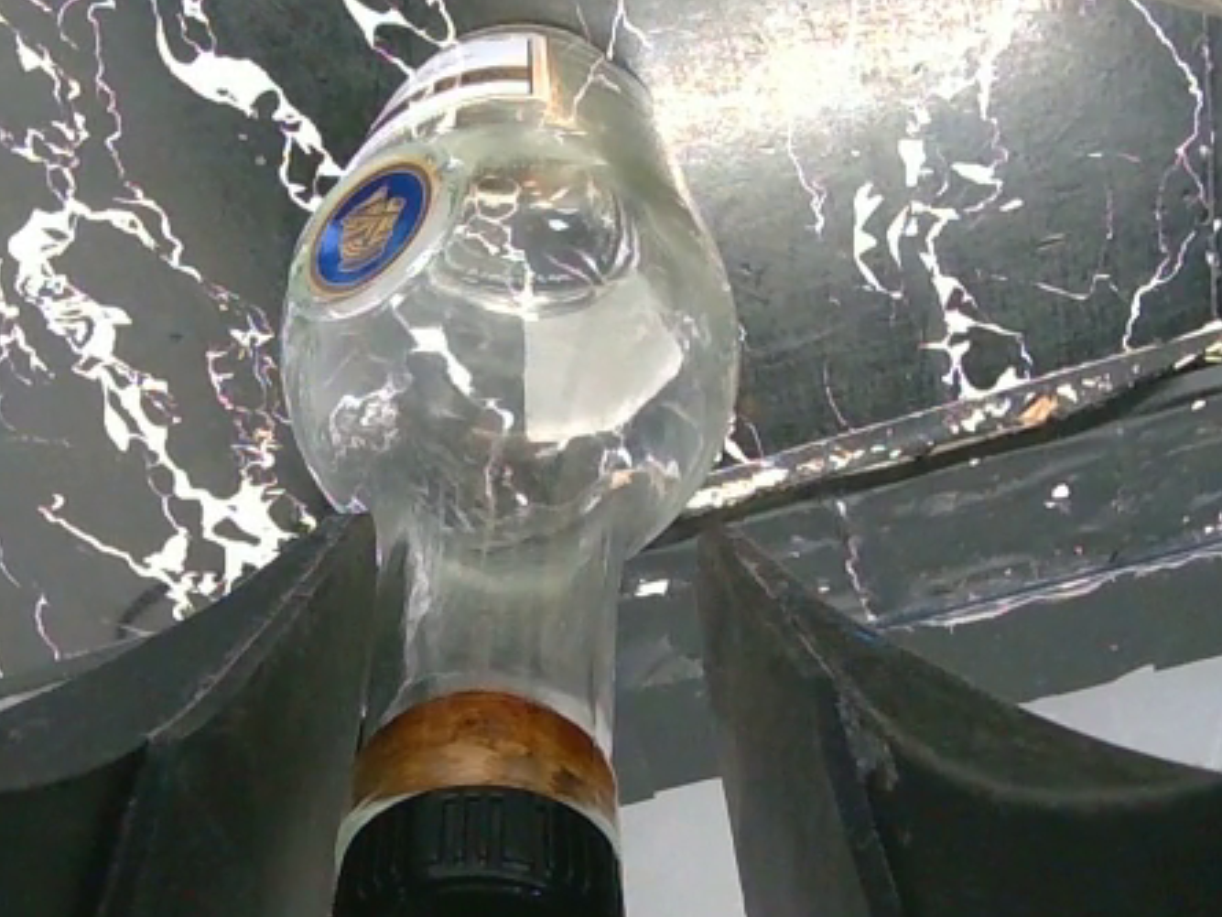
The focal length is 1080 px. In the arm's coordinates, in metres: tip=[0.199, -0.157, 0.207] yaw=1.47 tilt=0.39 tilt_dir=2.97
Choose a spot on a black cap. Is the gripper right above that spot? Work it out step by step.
Black cap: at (479, 893)
Where the gripper would land: (532, 479)
Offset right in the picture ≈ -0.007 m
Offset up in the picture ≈ -0.012 m
Picture right, in the arm's axes = (cos(yaw), sin(yaw)) = (cos(1.47), sin(1.47)) = (0.101, 0.995)
Picture up, in the arm's axes = (-sin(yaw), cos(yaw)) = (-0.995, 0.101)
Move = offset right × picture right + offset up × picture up = -0.007 × (0.101, 0.995) + (-0.012) × (-0.995, 0.101) = (0.011, -0.008) m
Goal = tip + move = (0.199, -0.157) + (0.011, -0.008) = (0.210, -0.165) m
Length of the move = √(0.011² + (-0.008)²) = 0.014 m
Lined up (within 0.02 m)? 0.014 < 0.02, so yes
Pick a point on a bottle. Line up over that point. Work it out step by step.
Bottle: at (509, 336)
Where the gripper would land: (532, 479)
Offset right in the picture ≈ -0.004 m
Offset up in the picture ≈ 0.018 m
Picture right, in the arm's axes = (cos(yaw), sin(yaw)) = (cos(1.47), sin(1.47)) = (0.101, 0.995)
Picture up, in the arm's axes = (-sin(yaw), cos(yaw)) = (-0.995, 0.101)
Move = offset right × picture right + offset up × picture up = -0.004 × (0.101, 0.995) + 0.018 × (-0.995, 0.101) = (-0.018, -0.002) m
Goal = tip + move = (0.199, -0.157) + (-0.018, -0.002) = (0.181, -0.159) m
Length of the move = √((-0.018)² + (-0.002)²) = 0.018 m
Lined up to begin with (within 0.02 m)? 0.018 < 0.02, so yes
